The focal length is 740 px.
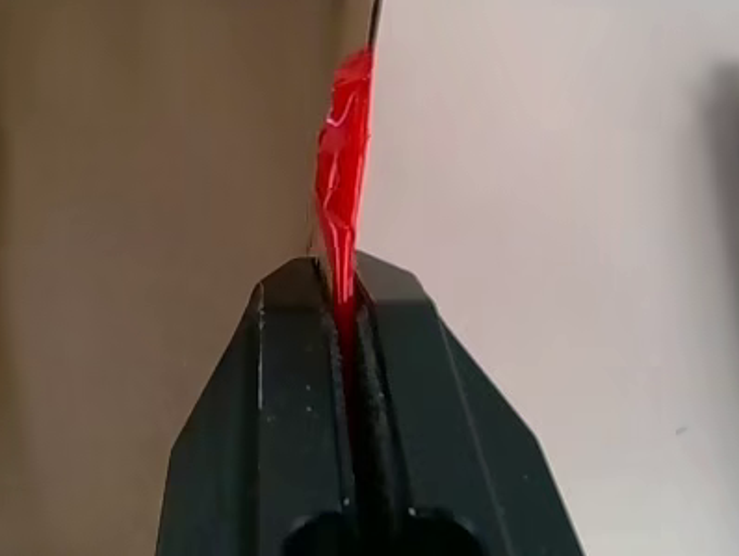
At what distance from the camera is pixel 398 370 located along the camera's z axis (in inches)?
2.67

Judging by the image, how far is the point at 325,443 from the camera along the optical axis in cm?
6.1

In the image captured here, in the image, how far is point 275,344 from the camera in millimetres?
69

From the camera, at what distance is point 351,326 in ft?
0.249

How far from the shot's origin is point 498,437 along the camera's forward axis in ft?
0.216

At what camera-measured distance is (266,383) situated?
0.065m

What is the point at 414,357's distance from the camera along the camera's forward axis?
7.0 cm

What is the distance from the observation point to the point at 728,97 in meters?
0.194
